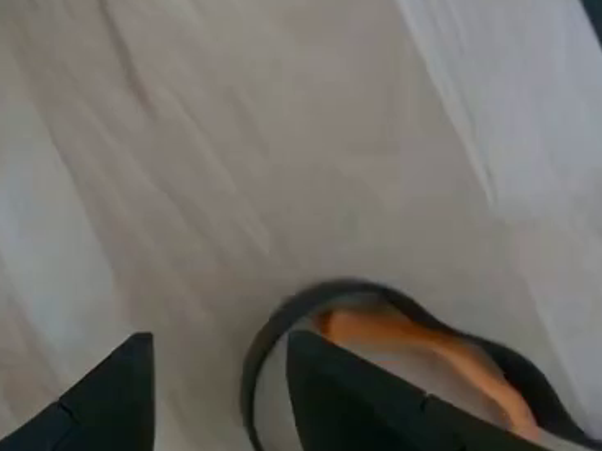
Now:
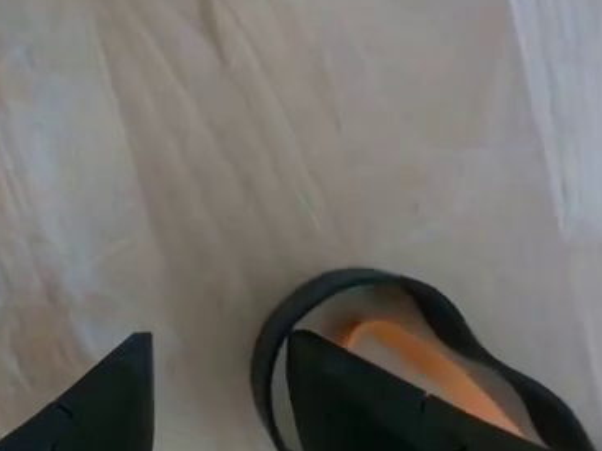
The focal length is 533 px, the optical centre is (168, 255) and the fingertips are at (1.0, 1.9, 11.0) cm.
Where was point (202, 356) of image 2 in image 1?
[179, 385]
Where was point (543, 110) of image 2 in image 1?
[454, 106]
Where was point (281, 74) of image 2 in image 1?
[205, 116]
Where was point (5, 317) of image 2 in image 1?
out of view
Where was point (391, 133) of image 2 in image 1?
[315, 152]
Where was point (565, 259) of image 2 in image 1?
[502, 238]
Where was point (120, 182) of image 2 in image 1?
[78, 236]
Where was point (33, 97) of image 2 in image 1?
out of view
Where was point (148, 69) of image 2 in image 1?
[86, 131]
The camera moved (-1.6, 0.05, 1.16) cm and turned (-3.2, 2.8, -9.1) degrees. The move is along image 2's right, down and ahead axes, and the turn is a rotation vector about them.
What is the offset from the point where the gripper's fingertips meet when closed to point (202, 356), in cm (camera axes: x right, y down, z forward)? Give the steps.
In image 1: (179, 385)
Lens distortion: small
With the camera's turn undone = (179, 385) rotated by (3.2, -2.8, 9.1) degrees = (135, 352)
Parallax in x = 135 − 202 = -67 px
Pixels from centre = 135 − 168 = -33 px
Depth = (focal length × move right − pixels from centre × move ahead) ÷ parallax = (533 × (-1.6) − (-33) × 1.16) ÷ (-67) = (-852.8 − (-38.28)) ÷ (-67) = -814.52 ÷ (-67) = 12.2 cm
Right of the camera = (x − centre x) × depth ÷ focal length = (202 − 168) × 12.2 ÷ 533 = 0.8 cm
Down from the camera = (y − centre y) × depth ÷ focal length = (356 − 255) × 12.2 ÷ 533 = 2.3 cm
From the fingertips = (right, down, depth) − fingertips = (0.8, 2.3, 12.2) − (1.0, 1.9, 11.0) = (-0.2, 0.4, 1.2) cm
Between the fingers? maybe
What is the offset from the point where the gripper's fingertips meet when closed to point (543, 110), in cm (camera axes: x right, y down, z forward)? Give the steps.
In image 1: (454, 106)
Lens distortion: small
With the camera's turn undone = (454, 106) rotated by (3.2, -2.8, 9.1) degrees = (447, 123)
Parallax in x = 447 − 543 = -96 px
Pixels from centre = 447 − 168 = 279 px
Depth = (focal length × move right − pixels from centre × move ahead) ÷ parallax = (533 × (-1.6) − 279 × 1.16) ÷ (-96) = (-852.8 − 323.64) ÷ (-96) = -1176.44 ÷ (-96) = 12.3 cm
Right of the camera ≈ 8.8 cm
Down from the camera ≈ -3.4 cm
From the fingertips = (right, down, depth) − fingertips = (8.8, -3.4, 12.3) − (1.0, 1.9, 11.0) = (7.8, -5.3, 1.3) cm
Between the fingers? no
